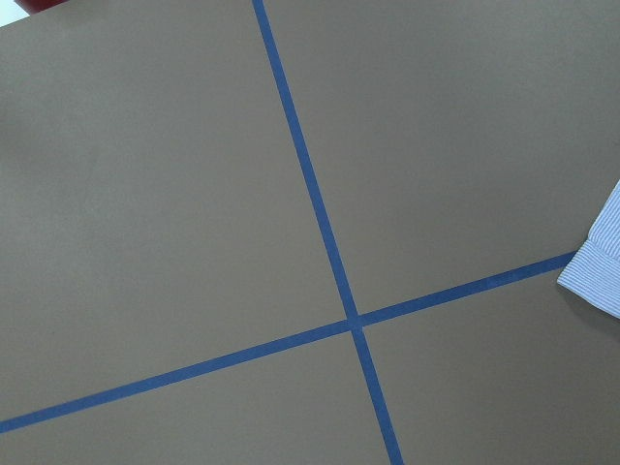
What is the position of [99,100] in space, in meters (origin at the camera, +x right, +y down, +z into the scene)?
(-0.208, -0.133, 0.444)

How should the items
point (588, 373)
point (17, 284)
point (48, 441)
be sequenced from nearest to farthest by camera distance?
point (588, 373), point (48, 441), point (17, 284)

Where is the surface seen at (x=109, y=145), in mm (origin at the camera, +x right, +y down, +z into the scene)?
(-193, -86, 435)

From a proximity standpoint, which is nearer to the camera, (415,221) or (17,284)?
(415,221)

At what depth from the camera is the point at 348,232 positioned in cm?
39.4

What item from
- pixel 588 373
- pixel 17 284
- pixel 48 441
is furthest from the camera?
pixel 17 284

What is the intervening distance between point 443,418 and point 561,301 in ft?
0.442

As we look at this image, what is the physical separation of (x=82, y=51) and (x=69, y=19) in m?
0.042

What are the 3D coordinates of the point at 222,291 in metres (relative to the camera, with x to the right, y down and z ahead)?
(-0.078, 0.050, 0.399)

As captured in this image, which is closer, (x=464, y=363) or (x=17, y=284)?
(x=464, y=363)

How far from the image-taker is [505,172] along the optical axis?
0.386m

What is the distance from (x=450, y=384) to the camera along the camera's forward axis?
0.364 metres

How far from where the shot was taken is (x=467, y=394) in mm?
362

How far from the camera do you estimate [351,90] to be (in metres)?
0.415

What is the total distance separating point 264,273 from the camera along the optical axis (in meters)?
0.397

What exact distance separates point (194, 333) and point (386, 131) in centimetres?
24.7

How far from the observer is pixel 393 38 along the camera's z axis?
41.8 cm

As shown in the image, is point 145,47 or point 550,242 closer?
point 550,242

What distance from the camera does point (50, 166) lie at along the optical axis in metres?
0.439

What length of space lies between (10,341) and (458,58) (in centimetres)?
48.6

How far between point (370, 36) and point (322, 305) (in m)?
0.253

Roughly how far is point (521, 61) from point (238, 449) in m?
0.416

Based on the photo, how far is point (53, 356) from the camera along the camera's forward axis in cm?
40.7
